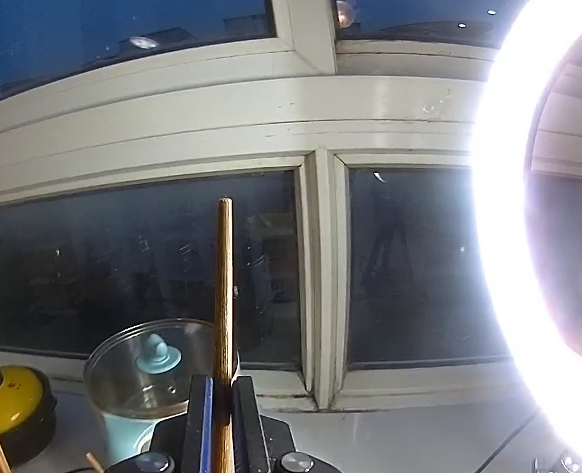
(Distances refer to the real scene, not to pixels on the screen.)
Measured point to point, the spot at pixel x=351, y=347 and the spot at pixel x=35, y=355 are 558 millimetres apart.
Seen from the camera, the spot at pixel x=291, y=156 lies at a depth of 420 millimetres.
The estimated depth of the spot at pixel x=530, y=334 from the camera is 197 millimetres.
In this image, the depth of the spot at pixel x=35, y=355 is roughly 583 millimetres.
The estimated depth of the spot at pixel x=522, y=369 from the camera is 202 millimetres.
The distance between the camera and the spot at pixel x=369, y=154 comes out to 413 millimetres.
